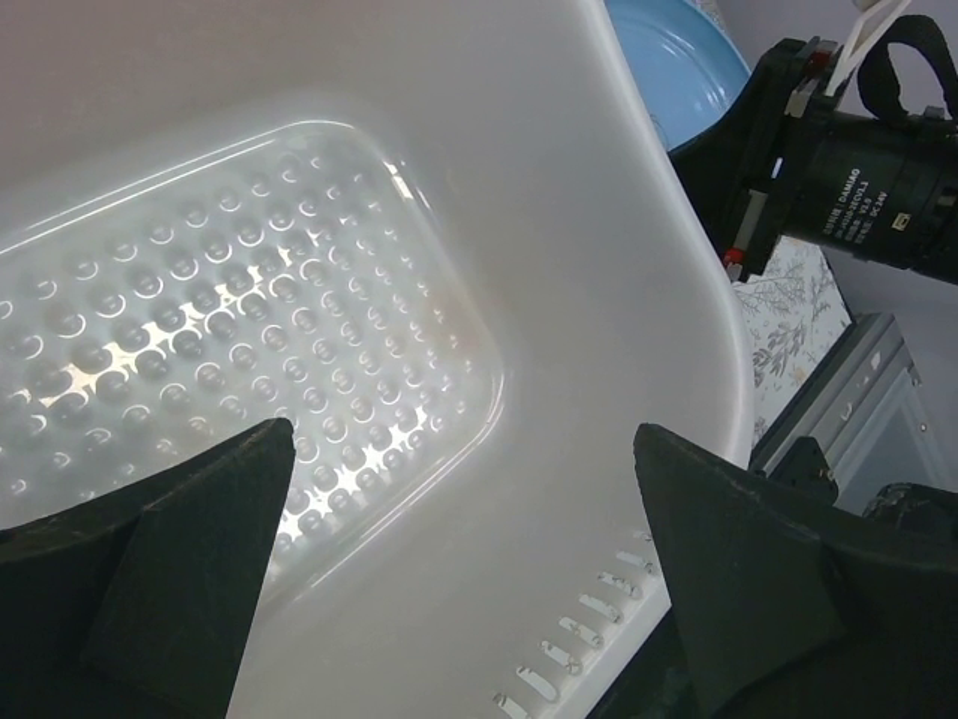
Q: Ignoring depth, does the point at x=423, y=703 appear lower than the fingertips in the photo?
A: yes
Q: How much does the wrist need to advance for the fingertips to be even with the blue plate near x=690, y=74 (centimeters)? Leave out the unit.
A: 35.0
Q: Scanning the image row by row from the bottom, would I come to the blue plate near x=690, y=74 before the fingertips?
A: no
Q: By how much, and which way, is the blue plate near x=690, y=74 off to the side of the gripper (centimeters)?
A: 16.1 to the right
